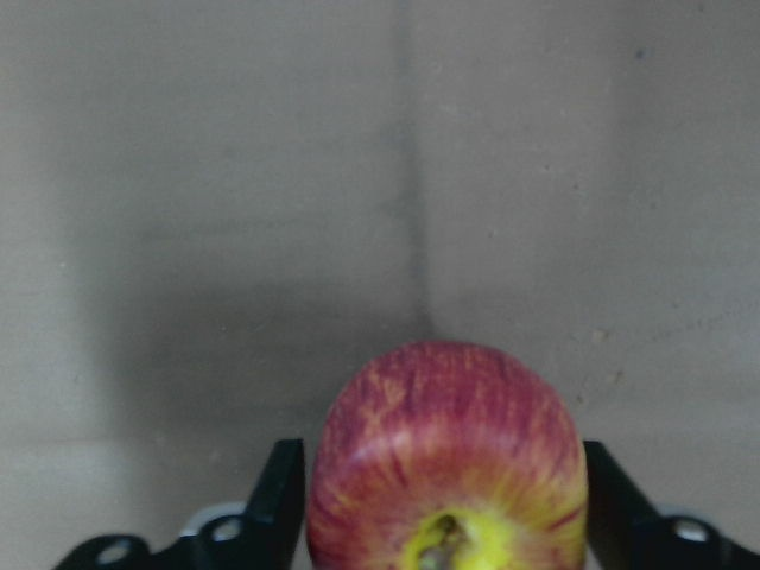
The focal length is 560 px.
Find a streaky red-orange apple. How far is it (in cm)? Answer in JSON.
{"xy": [444, 463], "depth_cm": 10.8}
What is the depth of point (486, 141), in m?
0.15
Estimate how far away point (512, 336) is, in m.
0.17
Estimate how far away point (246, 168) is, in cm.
15.8
